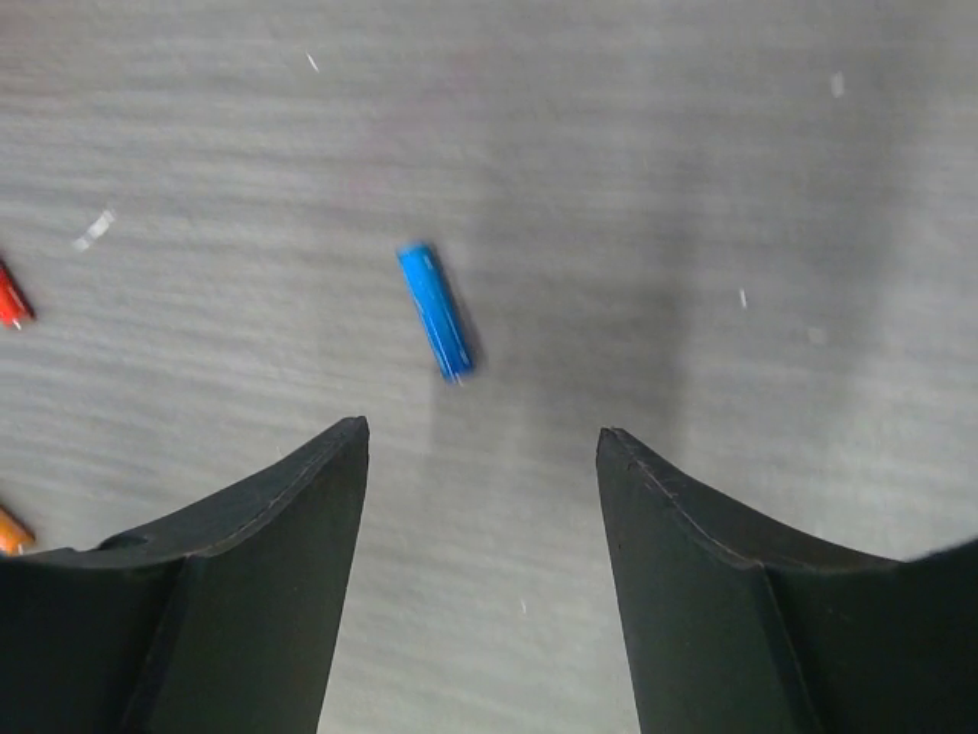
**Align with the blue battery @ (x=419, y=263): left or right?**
left

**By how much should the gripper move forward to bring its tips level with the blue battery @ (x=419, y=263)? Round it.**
6 centimeters

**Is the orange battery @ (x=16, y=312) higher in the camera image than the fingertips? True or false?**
true

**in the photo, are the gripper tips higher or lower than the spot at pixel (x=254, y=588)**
higher

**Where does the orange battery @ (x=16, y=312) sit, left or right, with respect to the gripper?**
left

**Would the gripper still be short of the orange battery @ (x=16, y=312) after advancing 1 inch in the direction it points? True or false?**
true

